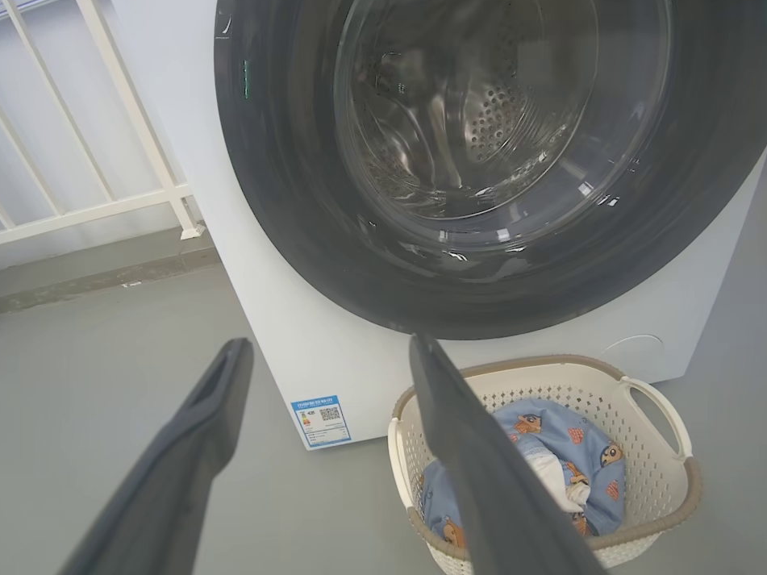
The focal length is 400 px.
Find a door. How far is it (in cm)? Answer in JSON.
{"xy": [278, 197], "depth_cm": 35.0}
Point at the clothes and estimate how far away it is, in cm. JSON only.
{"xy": [552, 433], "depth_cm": 46.5}
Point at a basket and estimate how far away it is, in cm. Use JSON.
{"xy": [657, 487], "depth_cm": 39.1}
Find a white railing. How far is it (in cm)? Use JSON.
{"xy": [38, 227], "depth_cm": 111.0}
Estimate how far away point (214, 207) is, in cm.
38.2
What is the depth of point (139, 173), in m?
1.071
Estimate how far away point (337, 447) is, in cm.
60.9
